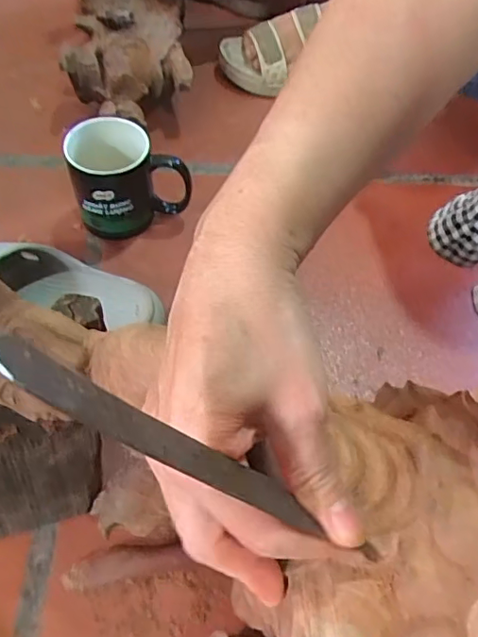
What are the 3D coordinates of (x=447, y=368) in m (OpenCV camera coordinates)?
(0.199, 0.048, 0.536)

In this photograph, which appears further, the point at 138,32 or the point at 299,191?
the point at 138,32

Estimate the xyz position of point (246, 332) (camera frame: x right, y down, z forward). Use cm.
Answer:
(0.3, 0.5, 19.9)

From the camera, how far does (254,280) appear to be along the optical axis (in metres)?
0.202

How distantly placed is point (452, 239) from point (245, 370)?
22.5cm

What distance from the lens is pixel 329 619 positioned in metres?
0.223

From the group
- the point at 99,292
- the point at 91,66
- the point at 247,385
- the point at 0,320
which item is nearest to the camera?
the point at 247,385

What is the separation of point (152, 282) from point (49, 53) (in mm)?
394

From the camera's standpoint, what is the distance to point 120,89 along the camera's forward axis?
1.990 ft

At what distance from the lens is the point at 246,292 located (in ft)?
0.660

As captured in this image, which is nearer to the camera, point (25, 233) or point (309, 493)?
point (309, 493)

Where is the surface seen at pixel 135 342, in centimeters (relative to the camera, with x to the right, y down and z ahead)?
(-5.2, 1.2, 28.0)

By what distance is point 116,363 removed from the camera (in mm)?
280

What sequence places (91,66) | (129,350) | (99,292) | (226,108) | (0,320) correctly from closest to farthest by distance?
(129,350), (0,320), (99,292), (91,66), (226,108)

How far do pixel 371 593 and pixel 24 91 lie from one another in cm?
69.8

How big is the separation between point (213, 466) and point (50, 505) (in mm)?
283

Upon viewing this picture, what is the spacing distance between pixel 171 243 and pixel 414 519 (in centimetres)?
41.3

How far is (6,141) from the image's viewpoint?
667 mm

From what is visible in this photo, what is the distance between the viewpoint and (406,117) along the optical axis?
0.781ft

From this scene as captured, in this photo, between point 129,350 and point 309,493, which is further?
point 129,350

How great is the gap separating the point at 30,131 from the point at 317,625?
2.066ft

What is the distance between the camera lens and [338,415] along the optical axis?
277mm

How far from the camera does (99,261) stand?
22.38 inches
